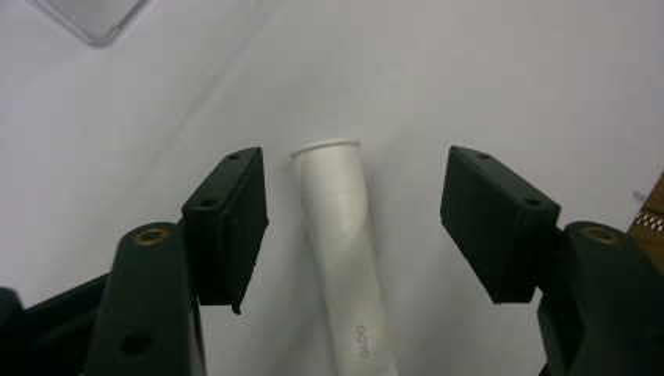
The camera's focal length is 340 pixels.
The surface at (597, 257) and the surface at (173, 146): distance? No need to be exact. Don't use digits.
fourteen centimetres

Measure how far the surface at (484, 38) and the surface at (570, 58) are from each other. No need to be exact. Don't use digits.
four centimetres

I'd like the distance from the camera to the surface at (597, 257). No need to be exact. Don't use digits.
six centimetres

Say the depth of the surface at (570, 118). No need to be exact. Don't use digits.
fourteen centimetres

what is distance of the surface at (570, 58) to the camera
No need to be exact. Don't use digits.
fifteen centimetres

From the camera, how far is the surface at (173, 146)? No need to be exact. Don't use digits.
fourteen centimetres

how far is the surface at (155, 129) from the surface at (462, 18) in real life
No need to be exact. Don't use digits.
fourteen centimetres

